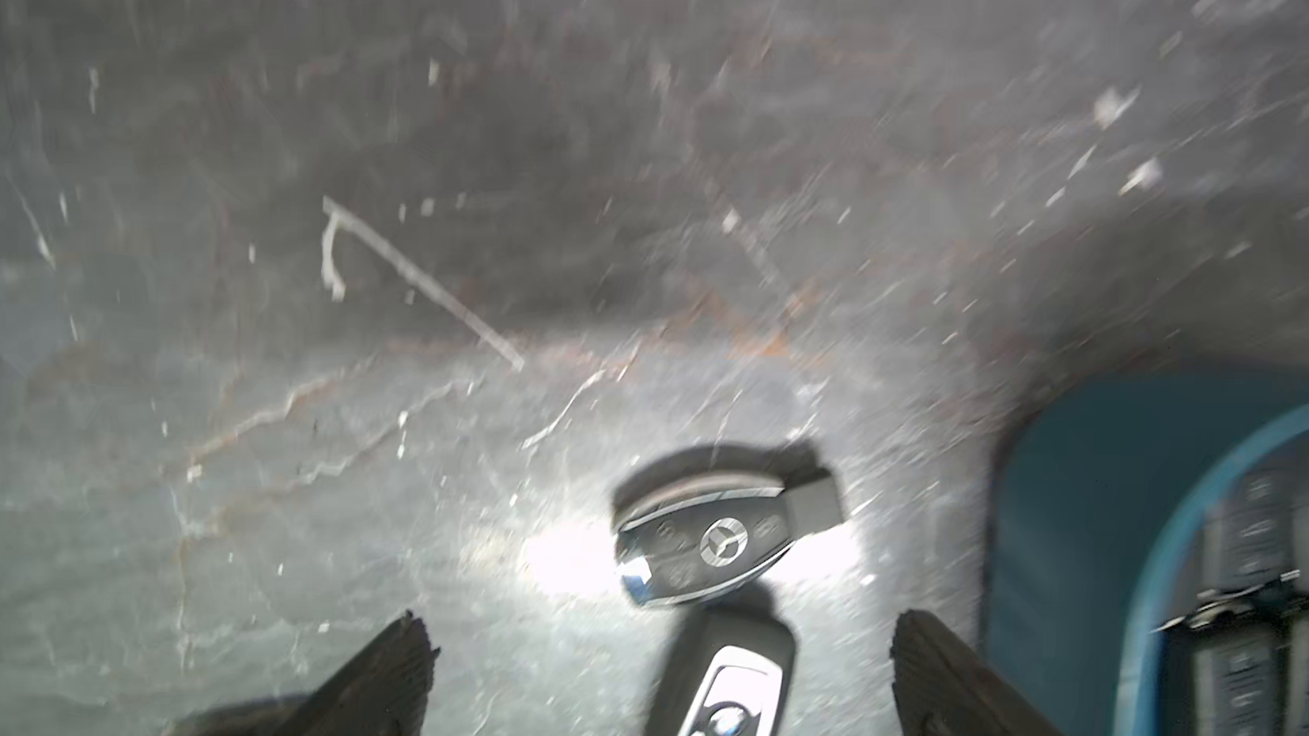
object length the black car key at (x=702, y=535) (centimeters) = 7.2
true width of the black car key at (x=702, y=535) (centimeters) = 3.4
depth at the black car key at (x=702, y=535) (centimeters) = 16.2
